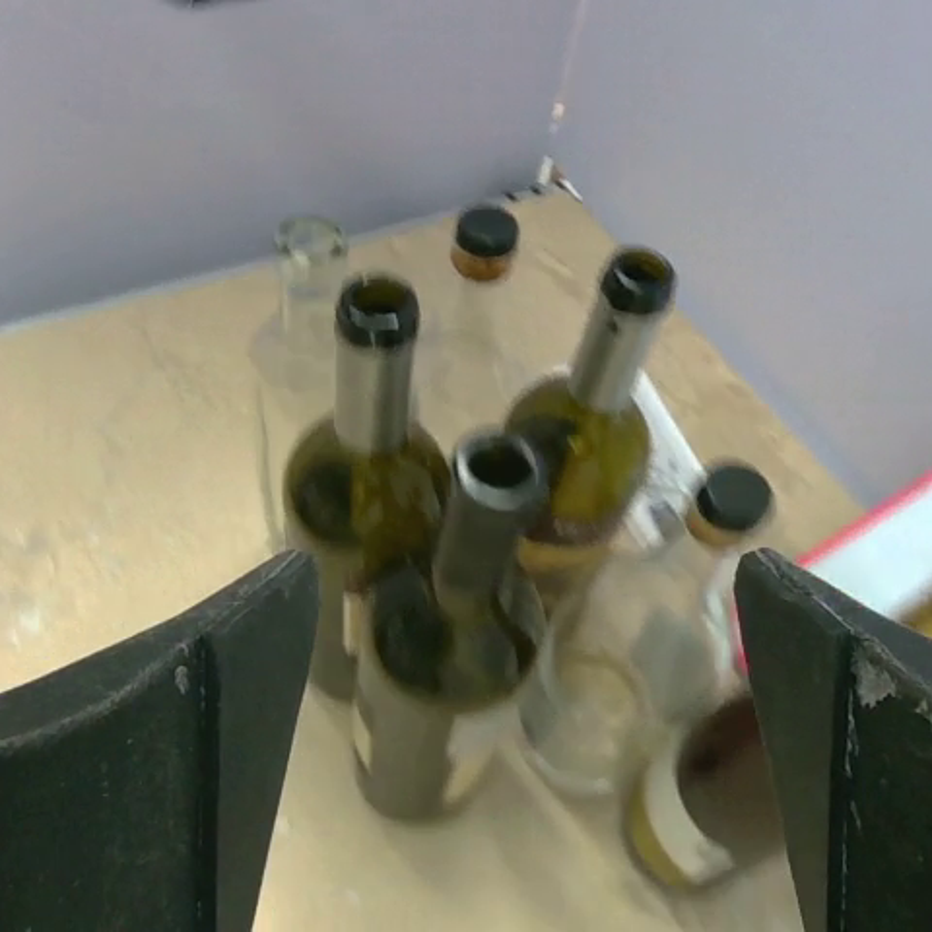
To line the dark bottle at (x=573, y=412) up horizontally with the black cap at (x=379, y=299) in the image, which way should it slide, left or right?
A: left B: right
A
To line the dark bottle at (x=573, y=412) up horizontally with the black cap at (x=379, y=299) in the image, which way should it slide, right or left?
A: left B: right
A
